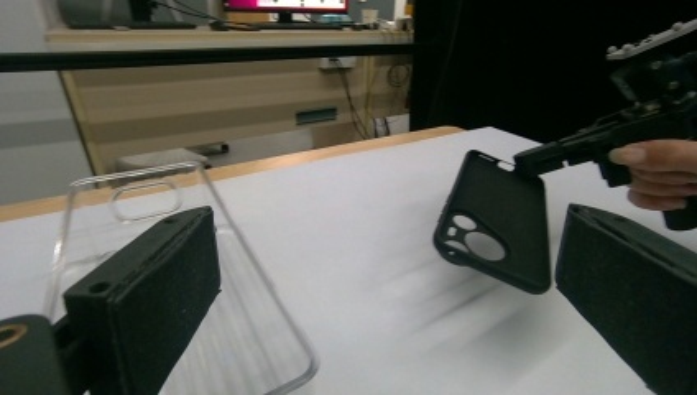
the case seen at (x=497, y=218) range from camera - 0.28 m.
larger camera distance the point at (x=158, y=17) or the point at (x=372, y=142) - The point at (x=158, y=17).
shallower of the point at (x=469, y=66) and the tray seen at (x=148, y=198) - The tray seen at (x=148, y=198).
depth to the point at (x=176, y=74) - 1.30 m.
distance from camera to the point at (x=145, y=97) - 1.28 m.
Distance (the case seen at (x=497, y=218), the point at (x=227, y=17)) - 1.90 m.
